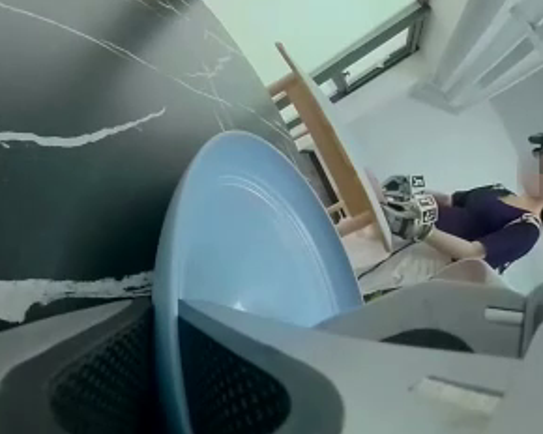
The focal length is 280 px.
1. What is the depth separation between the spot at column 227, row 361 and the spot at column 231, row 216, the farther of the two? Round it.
3 inches
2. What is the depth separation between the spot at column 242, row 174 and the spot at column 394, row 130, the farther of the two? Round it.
119 inches
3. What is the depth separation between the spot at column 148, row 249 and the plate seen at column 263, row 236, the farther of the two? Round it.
3 inches
